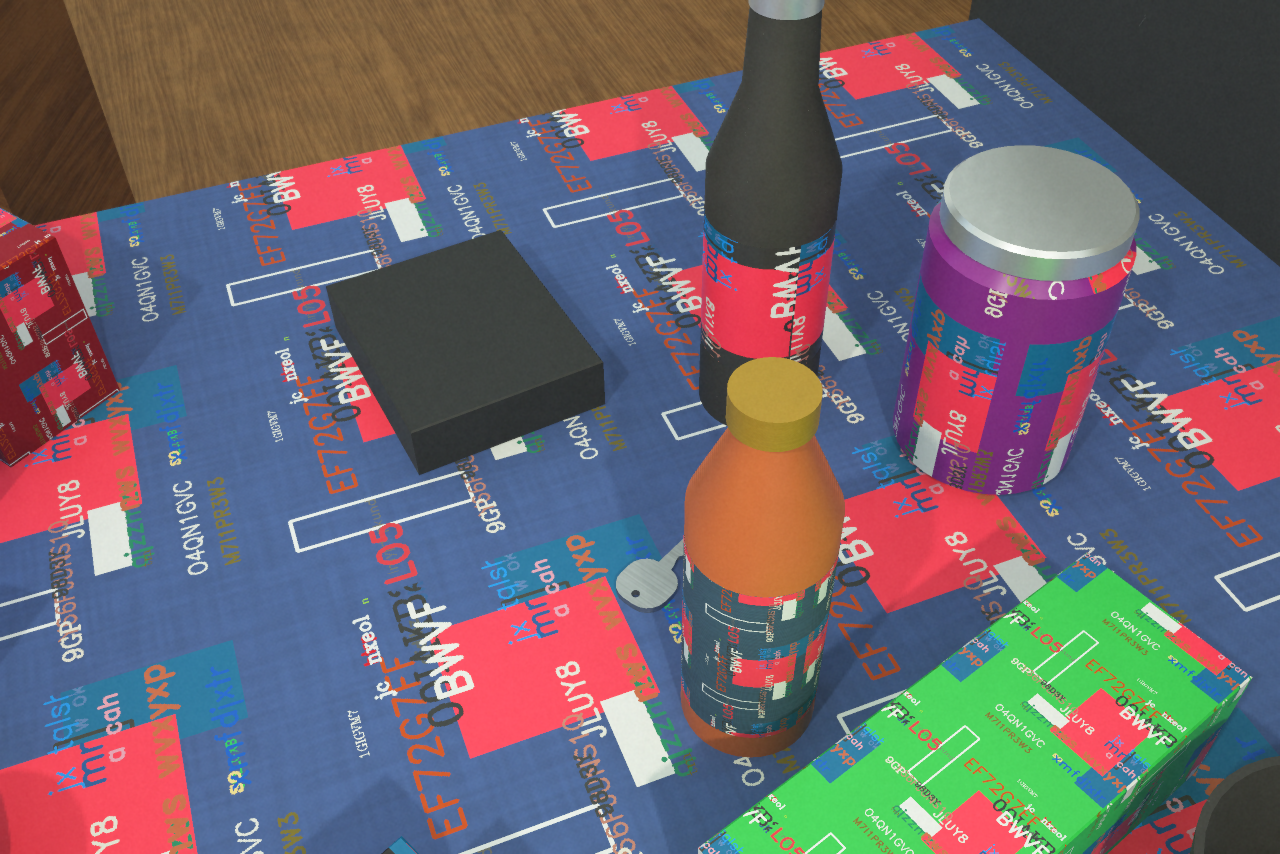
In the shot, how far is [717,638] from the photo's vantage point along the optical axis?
1.493ft

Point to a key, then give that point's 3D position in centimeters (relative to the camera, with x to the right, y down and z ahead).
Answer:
(650, 582), at (0.5, 6.9, 56.3)

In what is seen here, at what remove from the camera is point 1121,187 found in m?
0.53

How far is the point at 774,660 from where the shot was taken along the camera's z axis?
45.7cm

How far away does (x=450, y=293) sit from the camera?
66.3cm

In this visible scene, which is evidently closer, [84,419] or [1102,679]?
[1102,679]

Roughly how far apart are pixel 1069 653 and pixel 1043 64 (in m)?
0.54

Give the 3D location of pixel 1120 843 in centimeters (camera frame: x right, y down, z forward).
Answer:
(18.2, 15.8, 47.8)

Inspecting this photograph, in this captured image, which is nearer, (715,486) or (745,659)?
(715,486)

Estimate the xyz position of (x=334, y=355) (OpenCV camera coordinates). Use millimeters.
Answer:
(-163, -38, 676)

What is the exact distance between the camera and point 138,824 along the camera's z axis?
48.8 centimetres

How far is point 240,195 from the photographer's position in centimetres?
78.0

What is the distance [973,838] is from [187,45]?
2.74m

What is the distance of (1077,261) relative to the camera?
0.50 m

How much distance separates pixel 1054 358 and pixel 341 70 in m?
2.38

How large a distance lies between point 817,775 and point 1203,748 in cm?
16.0

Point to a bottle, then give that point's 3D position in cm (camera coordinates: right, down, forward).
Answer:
(759,564), at (3.9, 4.5, 41.7)

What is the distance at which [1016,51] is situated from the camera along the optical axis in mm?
892

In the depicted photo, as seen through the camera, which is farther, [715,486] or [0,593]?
[0,593]
